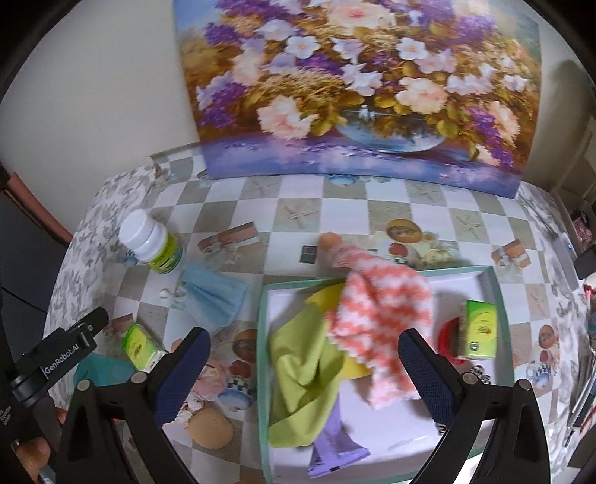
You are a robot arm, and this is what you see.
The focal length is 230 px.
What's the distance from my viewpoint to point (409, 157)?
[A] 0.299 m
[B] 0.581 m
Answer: [A]
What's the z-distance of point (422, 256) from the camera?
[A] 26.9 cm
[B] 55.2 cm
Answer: [A]
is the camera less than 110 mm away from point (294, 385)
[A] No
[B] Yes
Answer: [A]
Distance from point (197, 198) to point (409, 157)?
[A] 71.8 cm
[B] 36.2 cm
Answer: [B]
